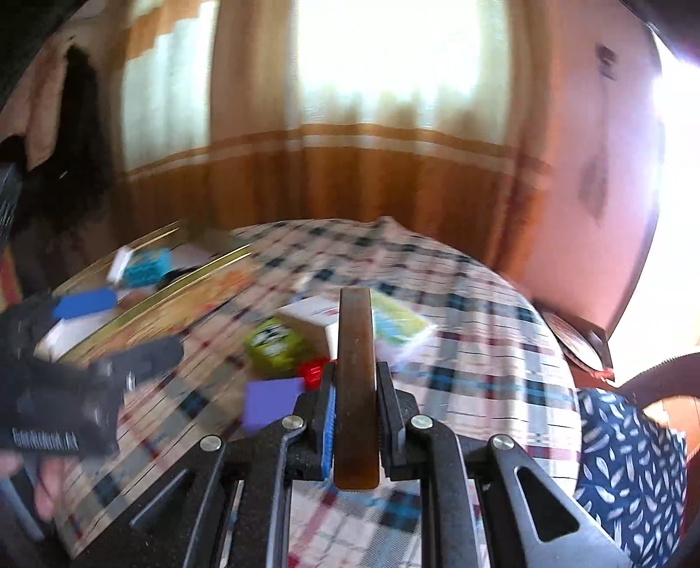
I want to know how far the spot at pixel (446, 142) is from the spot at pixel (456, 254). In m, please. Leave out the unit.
0.36

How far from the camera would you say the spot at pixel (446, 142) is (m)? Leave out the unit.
0.53

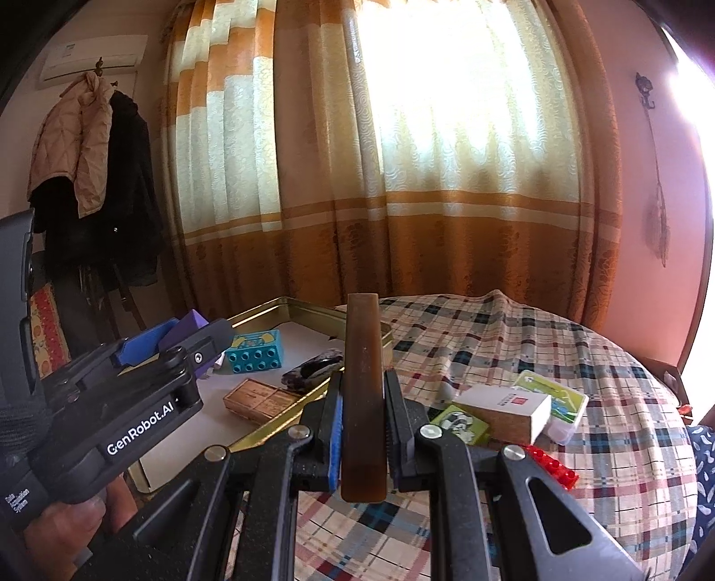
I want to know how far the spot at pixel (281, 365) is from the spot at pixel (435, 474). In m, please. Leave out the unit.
0.27

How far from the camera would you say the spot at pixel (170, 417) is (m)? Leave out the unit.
0.08

